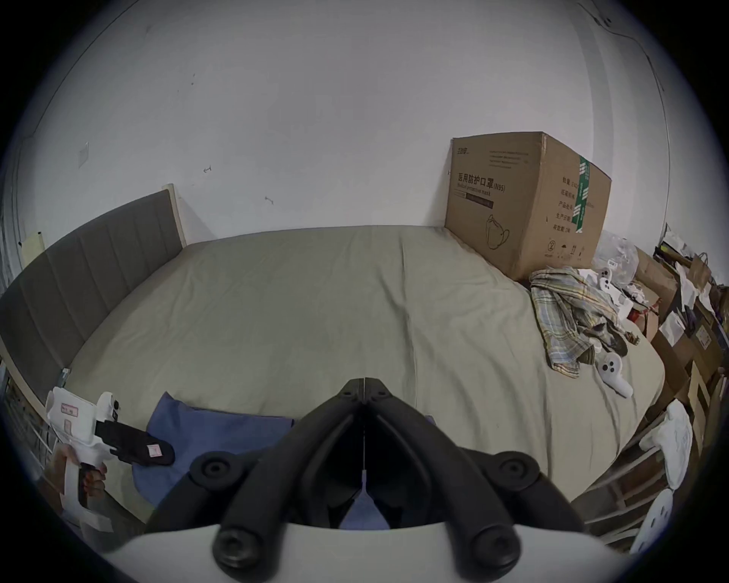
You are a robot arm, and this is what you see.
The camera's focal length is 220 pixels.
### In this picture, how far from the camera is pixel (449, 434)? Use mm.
237

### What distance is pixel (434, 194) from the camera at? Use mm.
1018

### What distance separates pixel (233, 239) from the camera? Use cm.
94.6

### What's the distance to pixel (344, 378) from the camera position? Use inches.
12.7

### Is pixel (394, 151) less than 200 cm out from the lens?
Yep

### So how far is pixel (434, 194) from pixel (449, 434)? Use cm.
108.2

